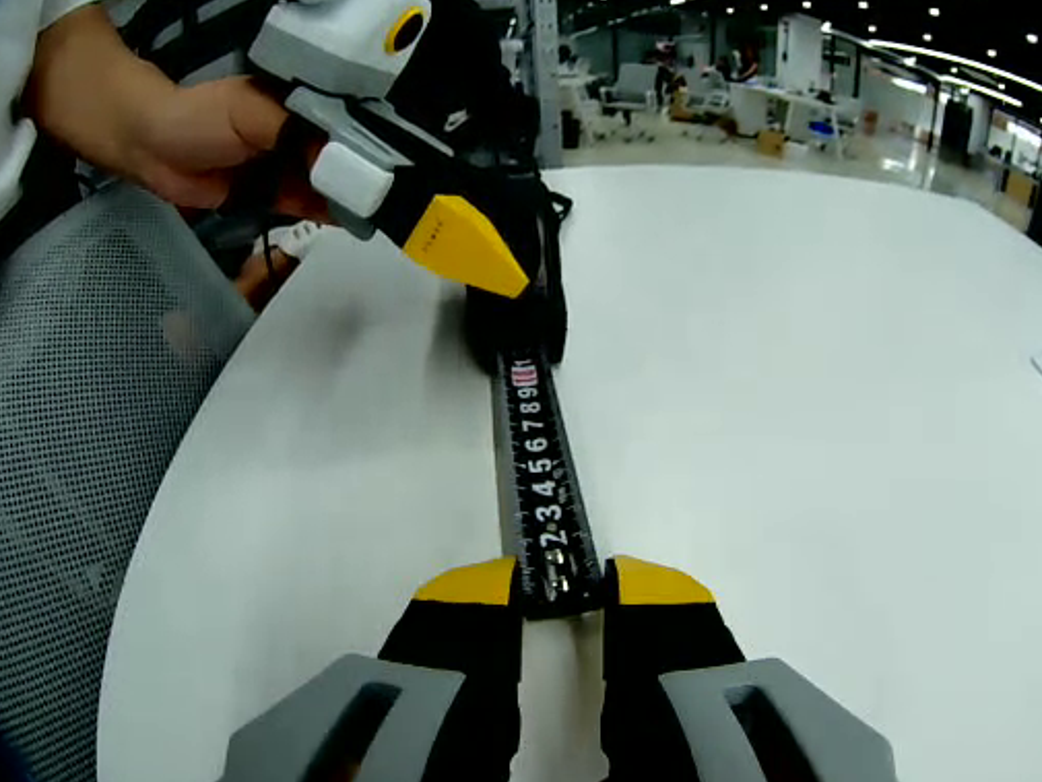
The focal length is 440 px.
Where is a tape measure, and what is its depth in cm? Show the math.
Location: (539, 477)
Opposite edges: (502, 491), (577, 477)
Span in pixels = sqrt((577 - 502)^2 + (491 - 477)^2) = 76 px
Actual span ≈ 2.5 cm
Distance = focal length * actual span / span in pixels = 440 * 2.5 / 76 = 14.5 cm
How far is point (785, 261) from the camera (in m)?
0.296
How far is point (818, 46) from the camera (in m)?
3.933
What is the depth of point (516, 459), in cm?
14.6
